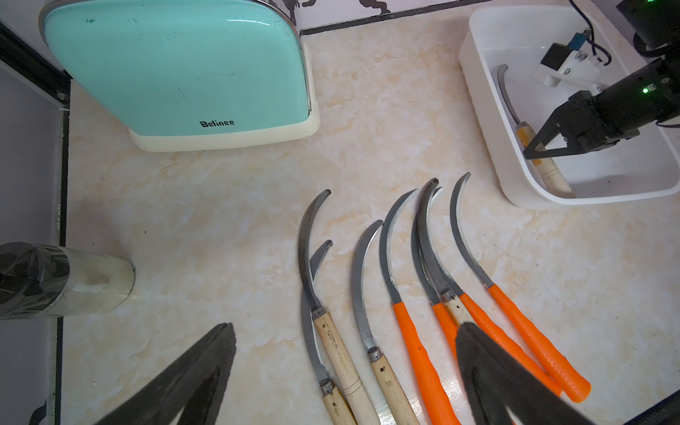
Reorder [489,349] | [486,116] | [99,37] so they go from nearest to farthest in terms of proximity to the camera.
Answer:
[489,349], [99,37], [486,116]

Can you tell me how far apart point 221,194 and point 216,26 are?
0.204 metres

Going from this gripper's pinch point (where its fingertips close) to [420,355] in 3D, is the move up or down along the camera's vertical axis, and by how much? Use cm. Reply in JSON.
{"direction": "down", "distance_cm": 12.4}

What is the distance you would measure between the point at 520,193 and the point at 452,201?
0.090 meters

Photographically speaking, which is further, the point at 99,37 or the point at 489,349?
the point at 99,37

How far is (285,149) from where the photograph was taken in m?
0.386

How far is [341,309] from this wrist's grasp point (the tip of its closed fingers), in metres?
0.234

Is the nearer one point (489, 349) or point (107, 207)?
point (489, 349)

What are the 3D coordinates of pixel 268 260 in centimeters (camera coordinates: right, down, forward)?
(-10.2, 7.4, 32.8)

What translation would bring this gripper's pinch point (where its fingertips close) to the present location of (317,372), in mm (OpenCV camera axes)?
(-30, 138, 188)

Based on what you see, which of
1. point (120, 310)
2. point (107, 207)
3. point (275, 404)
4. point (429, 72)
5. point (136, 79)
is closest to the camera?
point (136, 79)

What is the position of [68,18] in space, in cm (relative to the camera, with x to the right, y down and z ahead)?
(-23.7, -14.9, 20.5)

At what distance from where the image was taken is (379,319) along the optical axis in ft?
1.030

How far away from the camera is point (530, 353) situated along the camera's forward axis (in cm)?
31.3

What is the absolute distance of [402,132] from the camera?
41.1 cm

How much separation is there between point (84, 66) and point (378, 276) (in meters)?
0.388

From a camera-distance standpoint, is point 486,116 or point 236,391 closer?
point 236,391

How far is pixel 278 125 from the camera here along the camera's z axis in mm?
352

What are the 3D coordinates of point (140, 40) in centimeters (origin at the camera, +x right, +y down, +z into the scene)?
(-18.7, -14.1, 21.9)

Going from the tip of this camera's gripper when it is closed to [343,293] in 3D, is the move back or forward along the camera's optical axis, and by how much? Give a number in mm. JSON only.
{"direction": "forward", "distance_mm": 226}

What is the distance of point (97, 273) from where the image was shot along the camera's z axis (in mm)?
261

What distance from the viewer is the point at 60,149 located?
14.61 inches

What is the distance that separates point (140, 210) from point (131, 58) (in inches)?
7.69

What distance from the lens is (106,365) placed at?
0.278m

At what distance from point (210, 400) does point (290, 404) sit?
24.4 cm

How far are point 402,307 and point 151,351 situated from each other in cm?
31.2

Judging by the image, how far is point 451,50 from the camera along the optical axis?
1.584 ft
